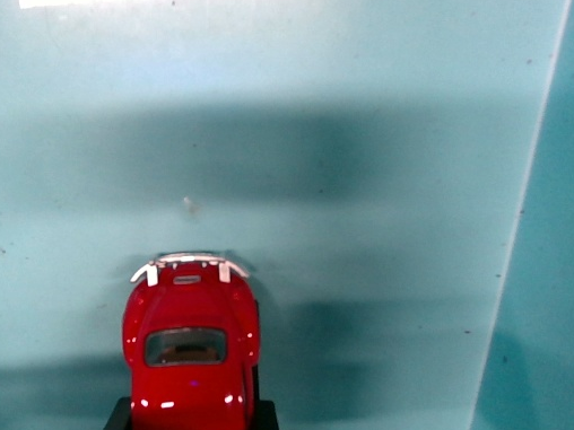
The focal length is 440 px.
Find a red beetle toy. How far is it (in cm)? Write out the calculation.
Position in the image: (191, 327)
Endpoints: (132, 394), (255, 394)
Size in the image = 255 - 132 = 123 px
True size ≈ 3.8 cm
Depth = focal length × true size / size in the image = 440 × 3.8 / 123 = 13.6 cm
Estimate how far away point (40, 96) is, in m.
0.135
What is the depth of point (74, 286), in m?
0.161
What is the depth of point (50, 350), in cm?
17.2
